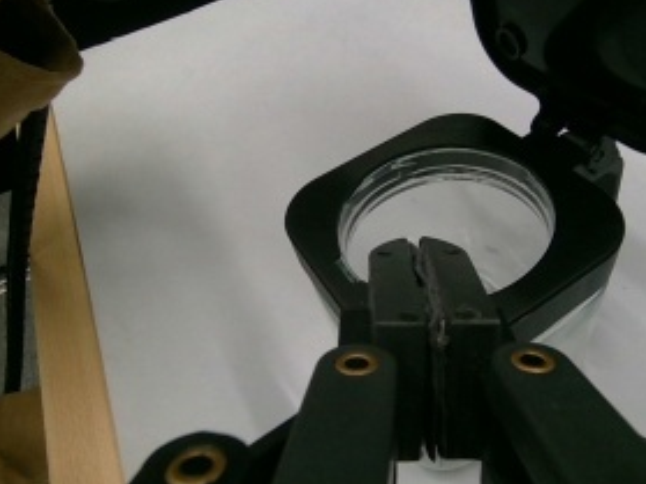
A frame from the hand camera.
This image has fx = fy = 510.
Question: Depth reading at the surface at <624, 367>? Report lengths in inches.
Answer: 6.8 inches

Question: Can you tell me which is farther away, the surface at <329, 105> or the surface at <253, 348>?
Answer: the surface at <329, 105>

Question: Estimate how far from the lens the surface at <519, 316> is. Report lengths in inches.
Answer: 4.1 inches

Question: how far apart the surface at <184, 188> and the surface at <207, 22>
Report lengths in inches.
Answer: 8.6 inches

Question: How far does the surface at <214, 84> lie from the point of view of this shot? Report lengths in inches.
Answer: 14.7 inches

